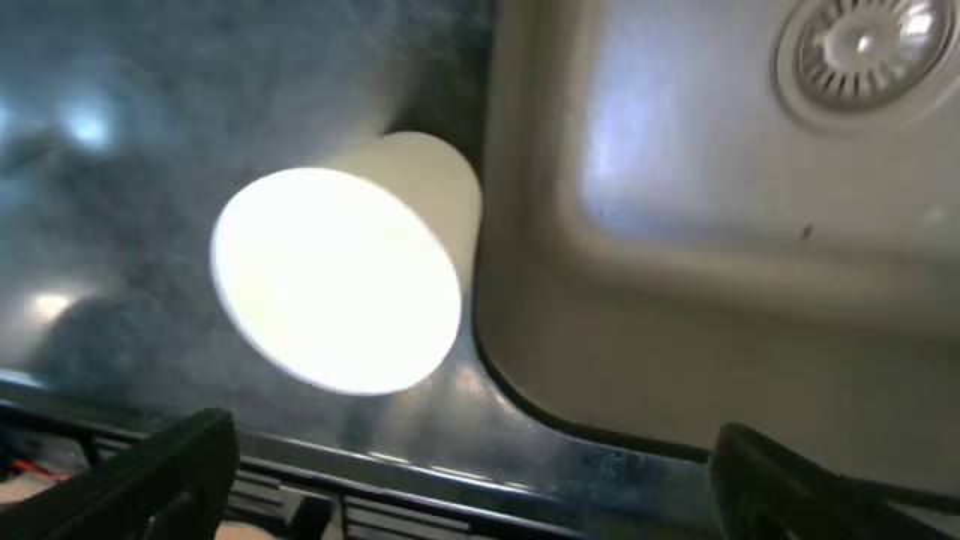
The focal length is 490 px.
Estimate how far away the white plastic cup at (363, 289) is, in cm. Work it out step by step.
Real size ≈ 6.4 cm
Edges: (322, 162), (397, 390)
Size in pixels = √((397 - 322)² + (390 - 162)²) = 240 px
Distance = focal length · real size / size in pixels = 490 · 6.4 / 240 = 13.1 cm
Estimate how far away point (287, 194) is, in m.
0.122
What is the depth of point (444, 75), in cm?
19.2
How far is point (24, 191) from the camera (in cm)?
26.5
